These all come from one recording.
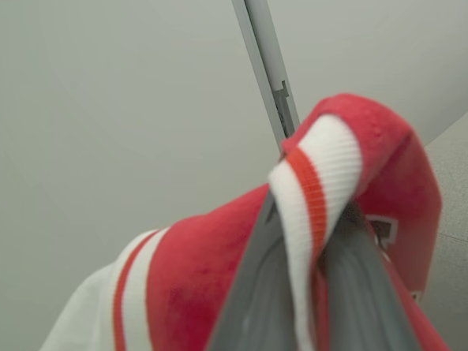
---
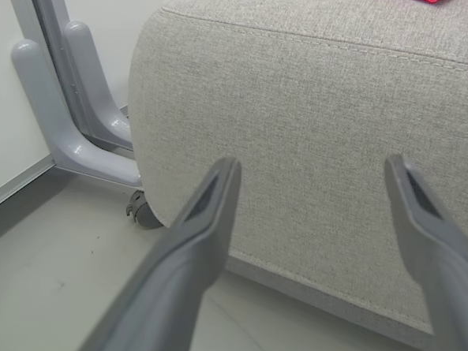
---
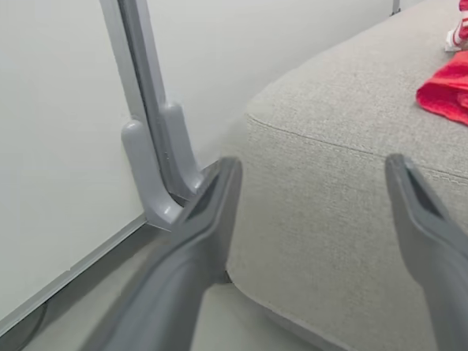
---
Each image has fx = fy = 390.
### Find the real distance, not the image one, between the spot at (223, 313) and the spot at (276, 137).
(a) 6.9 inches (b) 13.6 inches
b

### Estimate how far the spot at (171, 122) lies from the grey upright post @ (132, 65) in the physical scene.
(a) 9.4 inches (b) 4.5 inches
b

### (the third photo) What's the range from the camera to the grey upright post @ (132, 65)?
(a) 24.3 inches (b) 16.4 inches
a

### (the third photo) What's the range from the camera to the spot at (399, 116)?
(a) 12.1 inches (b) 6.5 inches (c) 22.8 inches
a

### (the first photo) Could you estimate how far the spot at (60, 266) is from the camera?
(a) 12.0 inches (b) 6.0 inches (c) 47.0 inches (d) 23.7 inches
d

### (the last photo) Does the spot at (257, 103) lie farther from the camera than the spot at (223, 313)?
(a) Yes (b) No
b

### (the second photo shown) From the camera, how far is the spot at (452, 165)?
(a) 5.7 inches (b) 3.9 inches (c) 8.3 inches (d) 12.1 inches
c

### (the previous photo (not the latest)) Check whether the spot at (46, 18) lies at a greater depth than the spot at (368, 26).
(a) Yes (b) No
a

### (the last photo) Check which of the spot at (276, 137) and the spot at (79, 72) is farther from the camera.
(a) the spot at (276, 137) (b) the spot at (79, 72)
b

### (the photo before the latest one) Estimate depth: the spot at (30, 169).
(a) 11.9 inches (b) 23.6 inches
b

